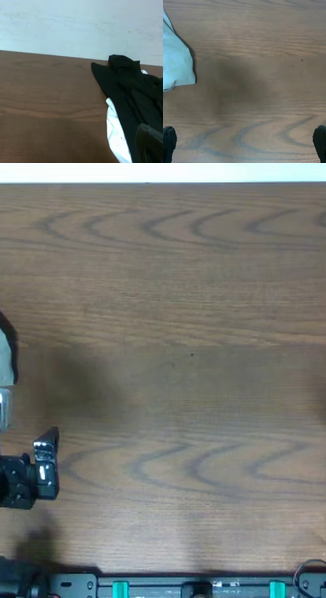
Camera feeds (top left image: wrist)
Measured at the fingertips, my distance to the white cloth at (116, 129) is 25cm.
